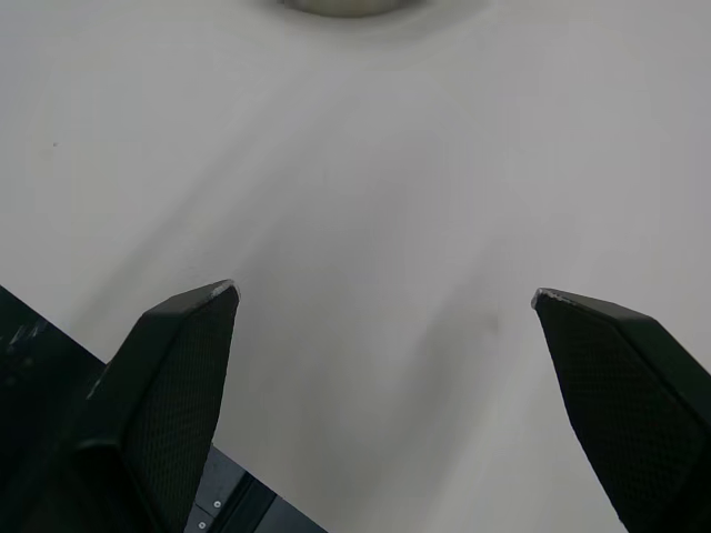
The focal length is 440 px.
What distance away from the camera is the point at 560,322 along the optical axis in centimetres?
9.0

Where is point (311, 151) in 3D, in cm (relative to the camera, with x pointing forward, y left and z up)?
(15.8, 1.6, 4.4)

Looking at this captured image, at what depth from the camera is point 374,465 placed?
0.447ft

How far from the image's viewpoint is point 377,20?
17.1 cm

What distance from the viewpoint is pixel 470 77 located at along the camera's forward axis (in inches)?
6.74

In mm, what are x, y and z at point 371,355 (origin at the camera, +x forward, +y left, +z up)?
(144, -5, -28)

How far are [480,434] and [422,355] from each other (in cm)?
3.1

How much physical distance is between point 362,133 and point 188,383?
119mm

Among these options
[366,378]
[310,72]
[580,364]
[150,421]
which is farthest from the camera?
[310,72]

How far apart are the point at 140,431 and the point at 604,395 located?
73 mm

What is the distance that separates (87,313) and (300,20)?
13.3 cm

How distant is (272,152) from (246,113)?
18mm

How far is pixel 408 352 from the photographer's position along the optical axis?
145mm

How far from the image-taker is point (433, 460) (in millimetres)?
138

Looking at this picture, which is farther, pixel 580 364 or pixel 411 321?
pixel 411 321

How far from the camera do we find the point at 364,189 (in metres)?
0.157

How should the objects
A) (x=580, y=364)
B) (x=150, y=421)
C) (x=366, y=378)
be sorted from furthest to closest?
1. (x=366, y=378)
2. (x=580, y=364)
3. (x=150, y=421)

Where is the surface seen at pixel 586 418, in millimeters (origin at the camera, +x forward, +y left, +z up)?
(80, -43, -28)

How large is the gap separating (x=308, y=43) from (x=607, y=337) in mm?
149

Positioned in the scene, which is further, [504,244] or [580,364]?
[504,244]

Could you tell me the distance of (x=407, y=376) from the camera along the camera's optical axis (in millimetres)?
143

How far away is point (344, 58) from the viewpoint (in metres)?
0.167

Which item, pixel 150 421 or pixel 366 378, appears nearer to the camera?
pixel 150 421
